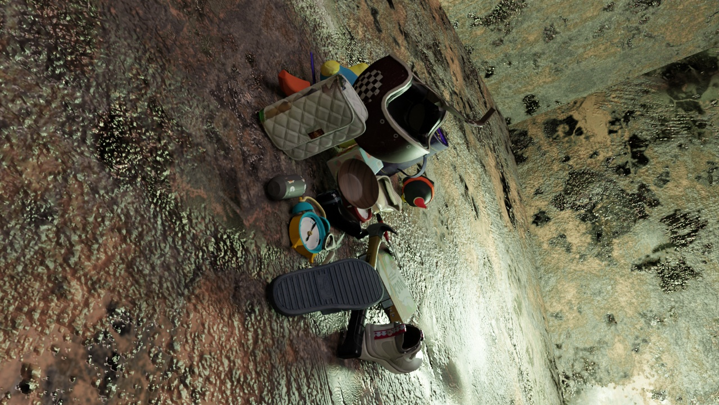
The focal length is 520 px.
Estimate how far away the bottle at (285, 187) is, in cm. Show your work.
Edges: (265, 190), (306, 183)
Real size ≈ 8.2 cm
Size in the image = √((306 − 265)² + (190 − 183)²) = 42 px
Depth = focal length × real size / size in the image = 520 × 8.2 / 42 = 101.5 cm
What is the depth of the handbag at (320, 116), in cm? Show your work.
Edges: (269, 139), (360, 99)
Real size ≈ 20.1 cm
Size in the image = √((360 − 269)² + (139 − 99)²) = 99 px
Depth = focal length × real size / size in the image = 520 × 20.1 / 99 = 105.6 cm
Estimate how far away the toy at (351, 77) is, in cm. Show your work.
Edges: (353, 65), (338, 151)
Real size ≈ 21.2 cm
Size in the image = √((353 − 338)² + (151 − 65)²) = 87 px
Depth = focal length × real size / size in the image = 520 × 21.2 / 87 = 126.7 cm
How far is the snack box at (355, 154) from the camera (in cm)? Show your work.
Edges: (328, 167), (381, 160)
Real size ≈ 12.9 cm
Size in the image = √((381 − 328)² + (167 − 160)²) = 53 px
Depth = focal length × real size / size in the image = 520 × 12.9 / 53 = 126.6 cm
